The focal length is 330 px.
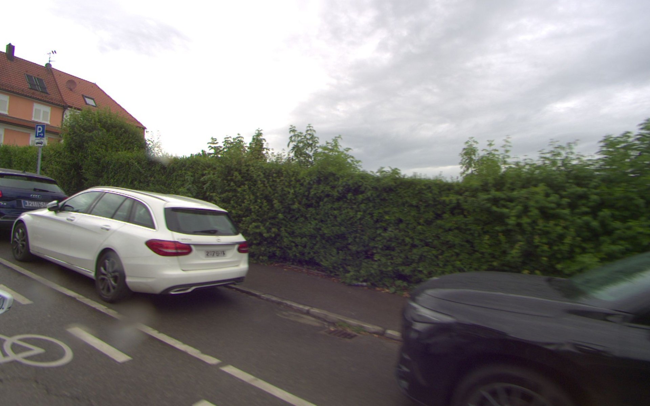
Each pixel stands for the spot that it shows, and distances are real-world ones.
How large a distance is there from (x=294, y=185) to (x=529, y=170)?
4689mm

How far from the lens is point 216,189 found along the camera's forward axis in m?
8.83

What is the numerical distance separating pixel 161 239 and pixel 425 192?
15.0ft

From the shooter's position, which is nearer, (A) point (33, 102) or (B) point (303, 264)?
(B) point (303, 264)

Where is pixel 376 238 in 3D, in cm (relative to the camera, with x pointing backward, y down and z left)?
(-687, 53, -102)

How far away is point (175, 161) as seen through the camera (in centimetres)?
999

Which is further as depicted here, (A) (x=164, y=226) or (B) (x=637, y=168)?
(B) (x=637, y=168)

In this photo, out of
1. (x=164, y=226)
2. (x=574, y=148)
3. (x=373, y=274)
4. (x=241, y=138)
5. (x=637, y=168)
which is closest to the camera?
(x=164, y=226)

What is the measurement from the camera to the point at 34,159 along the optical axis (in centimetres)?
1378

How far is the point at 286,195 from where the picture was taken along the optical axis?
7.79m

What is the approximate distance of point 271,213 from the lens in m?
7.95

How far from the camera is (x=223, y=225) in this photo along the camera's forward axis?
526 cm

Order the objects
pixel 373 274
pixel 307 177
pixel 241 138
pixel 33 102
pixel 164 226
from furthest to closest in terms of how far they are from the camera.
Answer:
pixel 33 102, pixel 241 138, pixel 307 177, pixel 373 274, pixel 164 226

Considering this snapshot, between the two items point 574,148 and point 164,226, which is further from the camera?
point 574,148

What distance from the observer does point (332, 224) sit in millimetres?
7332

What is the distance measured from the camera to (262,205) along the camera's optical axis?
26.3ft

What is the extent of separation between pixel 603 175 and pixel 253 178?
6815mm

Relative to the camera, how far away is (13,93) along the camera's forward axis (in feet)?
106

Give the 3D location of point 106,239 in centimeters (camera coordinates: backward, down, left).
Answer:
(-440, 35, 290)

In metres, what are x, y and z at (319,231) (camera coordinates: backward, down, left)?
(-7.48, 0.42, 0.16)

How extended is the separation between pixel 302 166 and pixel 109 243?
15.1 feet

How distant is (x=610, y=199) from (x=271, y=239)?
635 centimetres

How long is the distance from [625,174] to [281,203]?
244 inches
